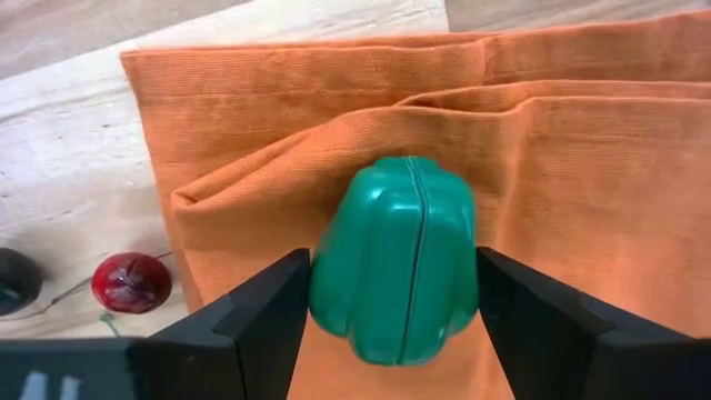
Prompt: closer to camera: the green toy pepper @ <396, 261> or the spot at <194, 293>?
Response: The green toy pepper @ <396, 261>.

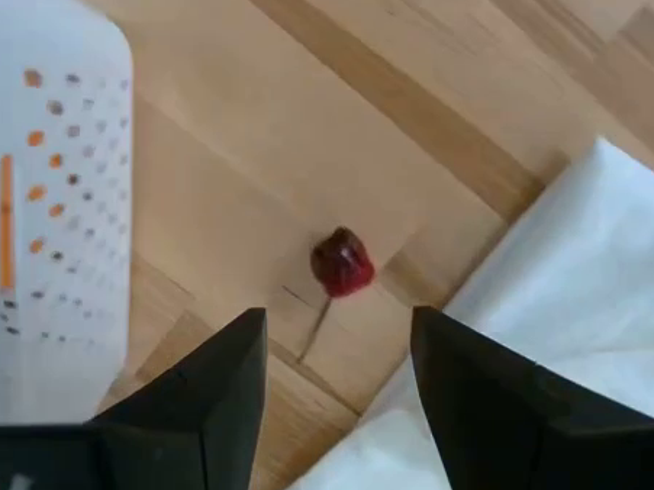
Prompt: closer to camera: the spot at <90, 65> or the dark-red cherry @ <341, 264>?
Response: The spot at <90, 65>.

